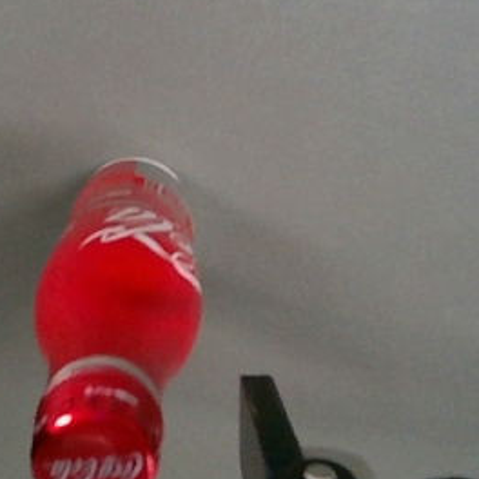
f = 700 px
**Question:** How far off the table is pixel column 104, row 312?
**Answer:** 14.0 cm

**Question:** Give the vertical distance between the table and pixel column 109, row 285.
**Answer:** 13.1 cm

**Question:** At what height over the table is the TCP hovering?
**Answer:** 16.9 cm

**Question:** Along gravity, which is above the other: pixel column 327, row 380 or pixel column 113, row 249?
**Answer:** pixel column 113, row 249

